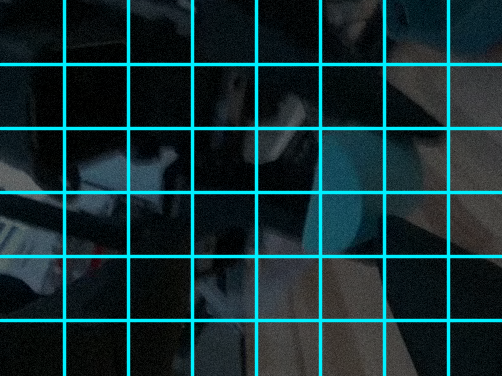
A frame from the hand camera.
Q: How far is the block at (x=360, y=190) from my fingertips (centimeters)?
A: 2.2
